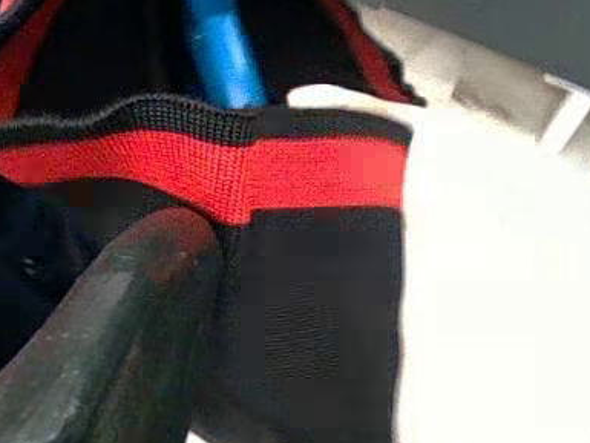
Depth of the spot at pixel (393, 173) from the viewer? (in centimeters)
11.4 centimeters.
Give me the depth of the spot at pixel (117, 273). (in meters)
0.075 meters.
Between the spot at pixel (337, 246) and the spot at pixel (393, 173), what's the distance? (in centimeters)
1.7 centimeters.
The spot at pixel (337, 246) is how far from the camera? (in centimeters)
11.1 centimeters.
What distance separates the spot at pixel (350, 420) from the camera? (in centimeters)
11.5 centimeters.
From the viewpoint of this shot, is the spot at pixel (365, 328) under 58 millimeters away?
No.
